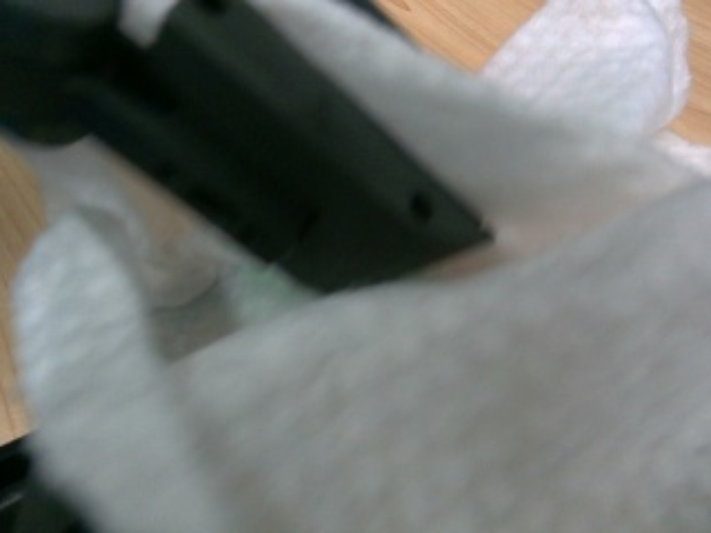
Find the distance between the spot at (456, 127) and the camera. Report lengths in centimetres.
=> The spot at (456, 127) sits about 5 cm away.
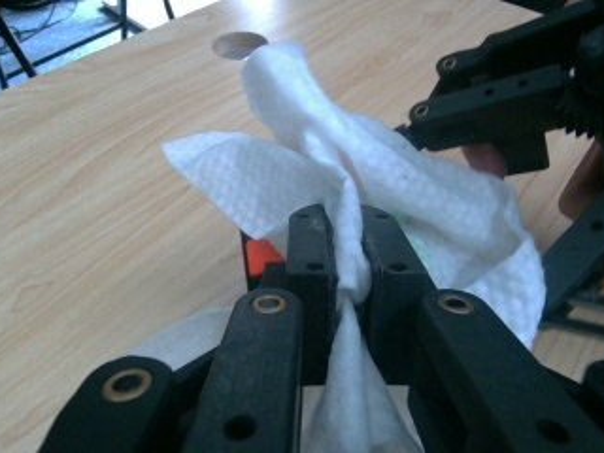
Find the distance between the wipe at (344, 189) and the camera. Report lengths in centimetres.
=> The wipe at (344, 189) sits about 10 cm away.
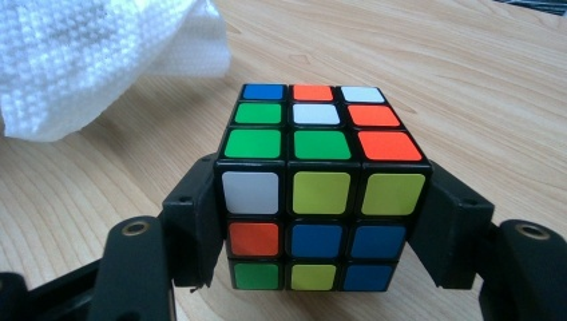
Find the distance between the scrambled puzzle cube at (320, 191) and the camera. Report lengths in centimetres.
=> The scrambled puzzle cube at (320, 191) sits about 7 cm away.
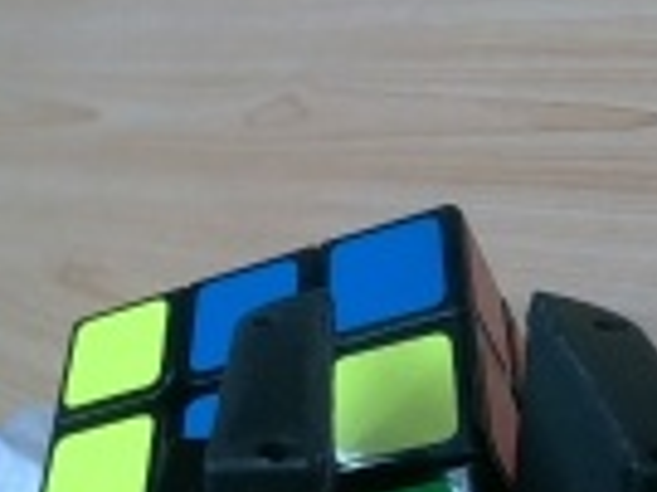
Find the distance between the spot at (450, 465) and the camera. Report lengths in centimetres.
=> The spot at (450, 465) sits about 9 cm away.
